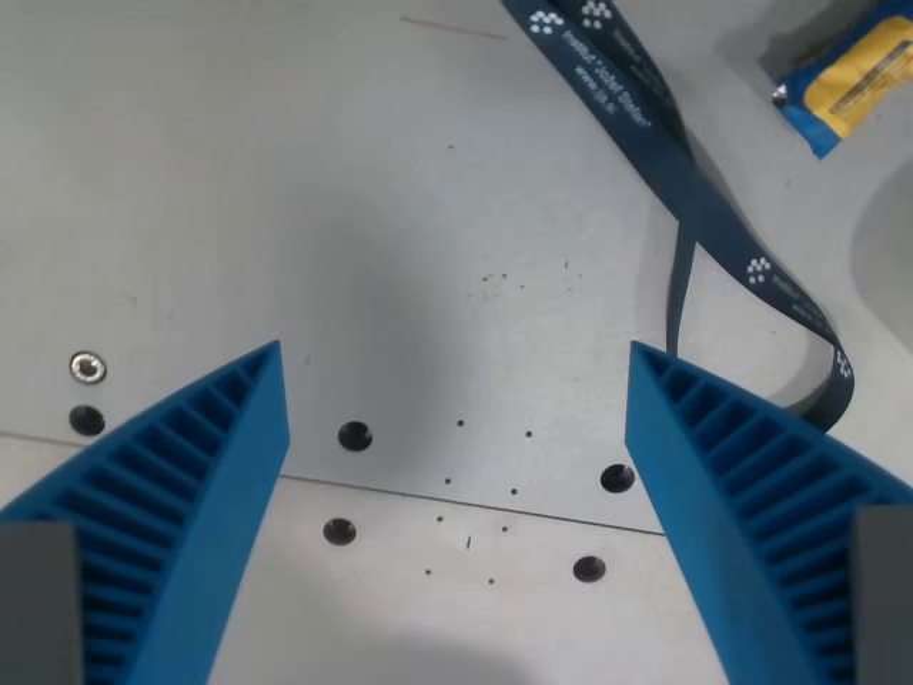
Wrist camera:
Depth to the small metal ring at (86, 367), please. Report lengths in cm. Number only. 42.9
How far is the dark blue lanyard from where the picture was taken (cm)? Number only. 35.9
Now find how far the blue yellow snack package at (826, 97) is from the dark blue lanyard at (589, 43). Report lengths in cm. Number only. 9.7
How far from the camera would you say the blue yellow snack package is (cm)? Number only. 34.9
